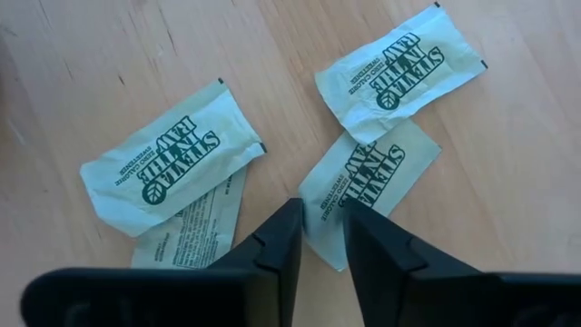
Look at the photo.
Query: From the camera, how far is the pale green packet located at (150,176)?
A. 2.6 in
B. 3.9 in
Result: B.
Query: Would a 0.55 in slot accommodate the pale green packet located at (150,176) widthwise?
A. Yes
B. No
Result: B.
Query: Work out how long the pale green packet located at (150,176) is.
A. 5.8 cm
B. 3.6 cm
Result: A.
